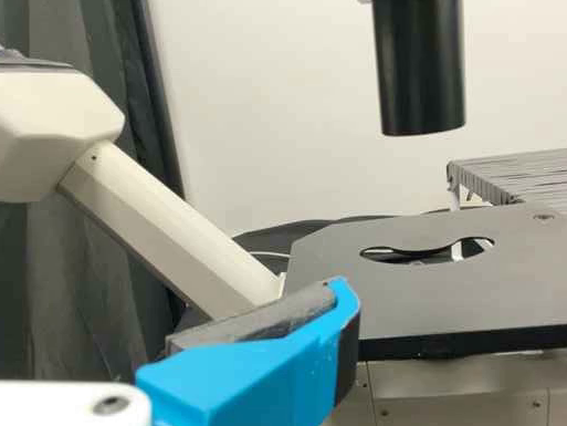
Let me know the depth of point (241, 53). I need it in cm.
about 109.5 centimeters
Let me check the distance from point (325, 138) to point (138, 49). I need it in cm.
about 46.4 centimeters
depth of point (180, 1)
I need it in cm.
about 108.8 centimeters
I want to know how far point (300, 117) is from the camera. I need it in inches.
about 43.7 inches
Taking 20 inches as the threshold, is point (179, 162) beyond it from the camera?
yes
